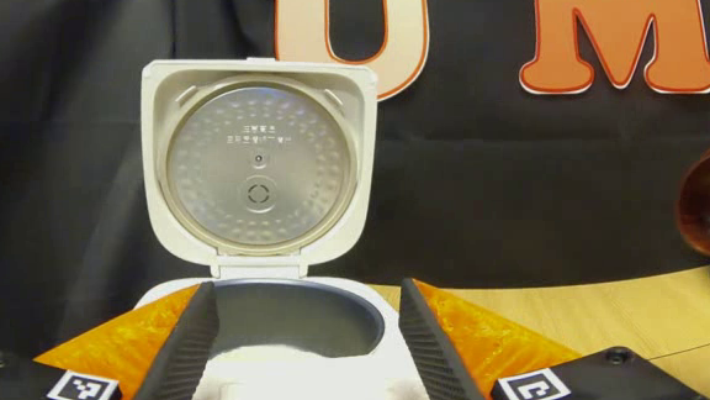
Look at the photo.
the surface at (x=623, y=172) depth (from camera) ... 55.0 centimeters
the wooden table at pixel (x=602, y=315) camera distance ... 55.4 centimeters
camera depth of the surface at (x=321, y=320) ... 44.2 centimeters
